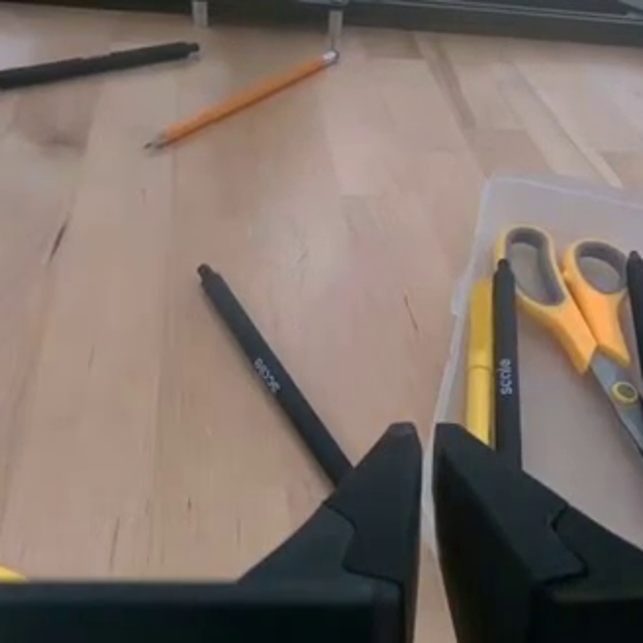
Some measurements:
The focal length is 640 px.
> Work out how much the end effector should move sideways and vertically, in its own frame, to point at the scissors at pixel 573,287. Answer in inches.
3in to the right, 1in down
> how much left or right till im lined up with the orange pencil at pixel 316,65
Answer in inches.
2in to the left
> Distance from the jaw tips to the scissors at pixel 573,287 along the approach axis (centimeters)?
About 20cm
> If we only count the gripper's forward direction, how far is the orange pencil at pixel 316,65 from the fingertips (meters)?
About 0.41m
